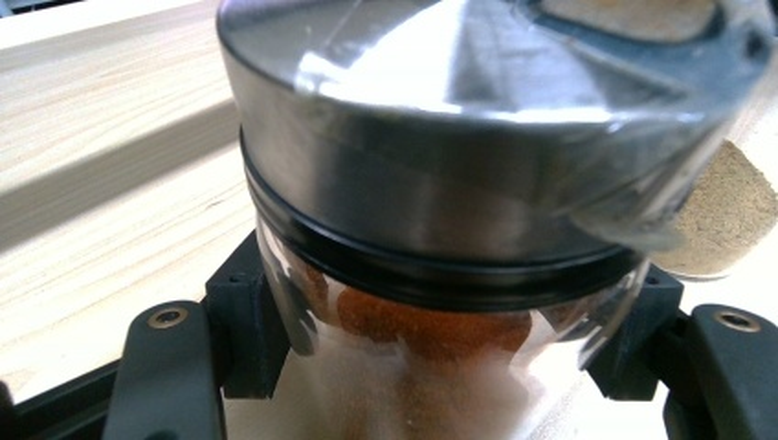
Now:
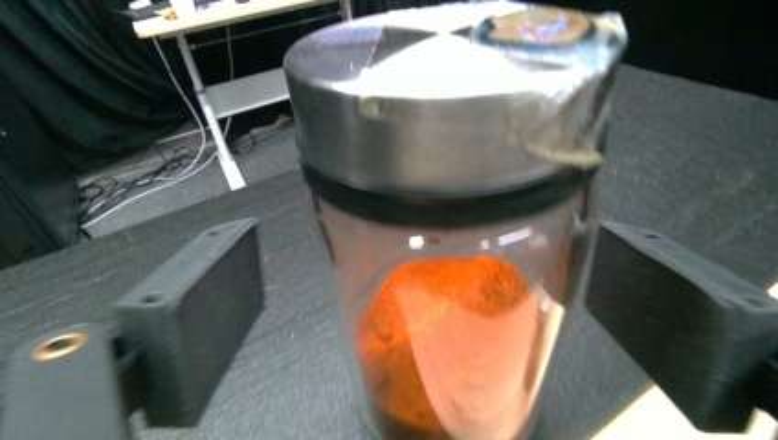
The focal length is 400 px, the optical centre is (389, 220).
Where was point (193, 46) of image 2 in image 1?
out of view
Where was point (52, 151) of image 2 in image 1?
out of view
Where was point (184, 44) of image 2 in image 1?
out of view
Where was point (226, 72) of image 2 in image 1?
out of view
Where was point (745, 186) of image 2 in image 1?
out of view
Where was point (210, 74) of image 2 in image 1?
out of view
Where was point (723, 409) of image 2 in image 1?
on the gripper
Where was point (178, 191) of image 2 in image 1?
out of view
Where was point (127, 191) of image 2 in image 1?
out of view
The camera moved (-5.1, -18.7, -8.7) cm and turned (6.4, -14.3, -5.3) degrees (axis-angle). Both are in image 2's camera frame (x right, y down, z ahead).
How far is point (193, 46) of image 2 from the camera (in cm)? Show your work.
Match in image 1: out of view, so can't triangulate
Depth ~ 156.8 cm
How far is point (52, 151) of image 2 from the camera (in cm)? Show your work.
Match in image 1: out of view, so can't triangulate
Depth ~ 163.8 cm
